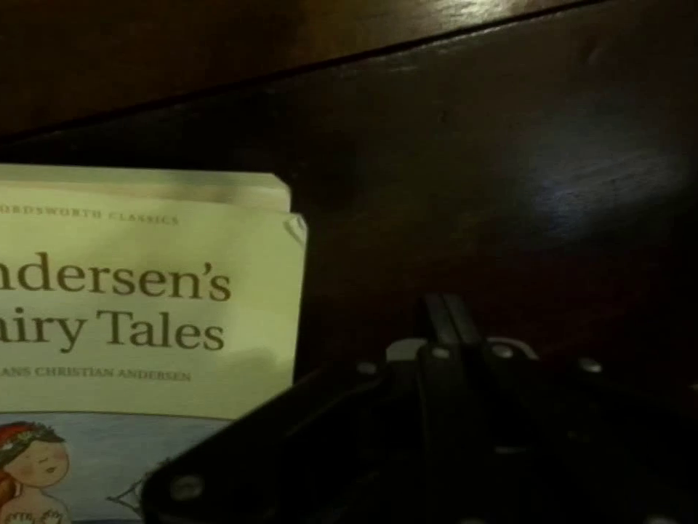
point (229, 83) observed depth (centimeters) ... 19
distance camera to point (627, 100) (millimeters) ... 235
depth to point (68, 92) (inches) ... 7
